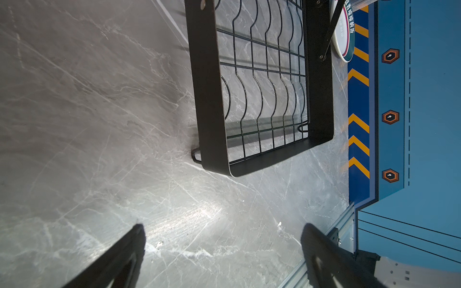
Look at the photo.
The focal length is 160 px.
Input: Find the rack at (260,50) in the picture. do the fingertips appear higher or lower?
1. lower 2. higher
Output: 1. lower
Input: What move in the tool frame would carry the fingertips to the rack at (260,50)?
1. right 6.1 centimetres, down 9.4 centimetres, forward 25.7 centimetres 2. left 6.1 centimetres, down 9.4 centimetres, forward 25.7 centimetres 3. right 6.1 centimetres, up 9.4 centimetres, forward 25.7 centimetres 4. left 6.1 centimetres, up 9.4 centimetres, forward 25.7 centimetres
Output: 3. right 6.1 centimetres, up 9.4 centimetres, forward 25.7 centimetres
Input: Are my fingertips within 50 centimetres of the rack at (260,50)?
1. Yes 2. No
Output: 1. Yes
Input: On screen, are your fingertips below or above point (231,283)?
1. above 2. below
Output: 1. above
